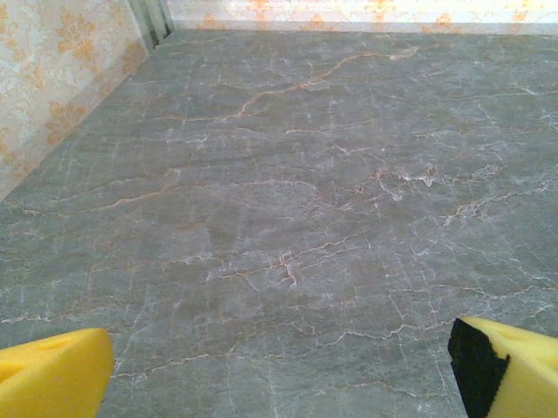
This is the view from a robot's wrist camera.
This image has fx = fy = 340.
Tell me how far it is between the surface at column 30, row 238 and the surface at column 141, row 307. Report lengths in inches. Round it.
Answer:
4in
I'd like to know which is nearer the camera: the surface at column 345, row 383 or the surface at column 141, row 307.
Answer:
the surface at column 345, row 383
Need the farther of the surface at column 469, row 90 and the surface at column 30, row 238 from the camera.
Answer:
the surface at column 469, row 90
how far past the surface at column 198, row 178 is the surface at column 22, row 128, depth-wise
Report lengths in inches. Round it.
Answer:
3in
Is the surface at column 505, row 251 less than 13in away from where the picture was taken? (yes/no)
Answer:
yes
Compute the norm of the vector from the surface at column 22, row 128 to the surface at column 198, row 178. Report lengths in inches. Round it.
Answer:
8in
